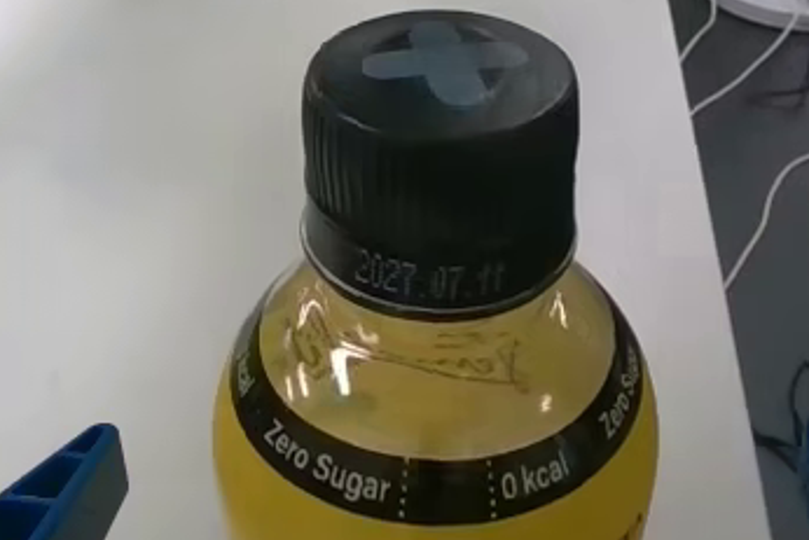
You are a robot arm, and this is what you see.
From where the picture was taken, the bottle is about 4.1 inches away.
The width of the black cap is 1.1 inches.
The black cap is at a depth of 3.6 inches.
